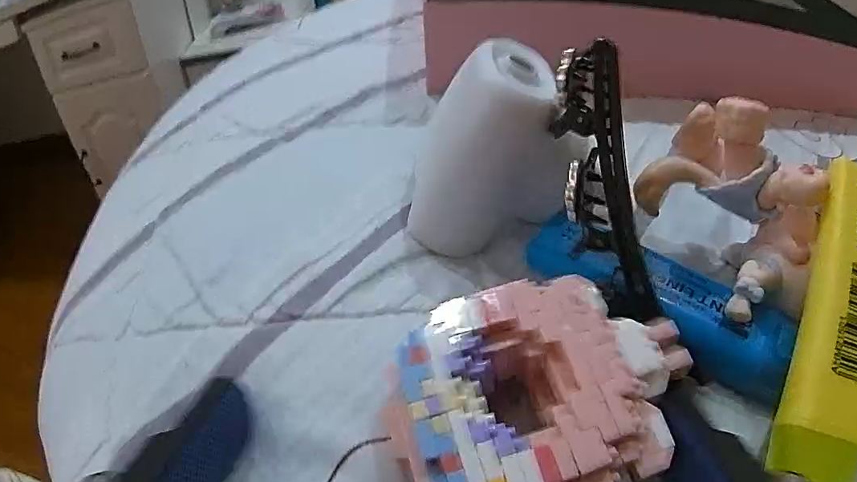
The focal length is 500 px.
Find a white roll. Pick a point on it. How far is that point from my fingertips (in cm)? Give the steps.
Where the fingertips would meet: at (438, 370), depth ≈ 13.1 cm
White roll: at (489, 164), depth ≈ 13.2 cm
Ahead = object depth − fingertip depth = 13.2 − 13.1 = 0.1 cm
Right of the fingertips ≈ 1.4 cm
Down from the fingertips ≈ -5.6 cm
Distance = √(ahead² + right² + down²) = √(0.1² + 1.4² + (-5.6)²) = 5.8 cm
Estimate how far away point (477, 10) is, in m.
0.191
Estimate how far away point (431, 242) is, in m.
0.143
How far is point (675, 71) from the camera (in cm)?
21.0
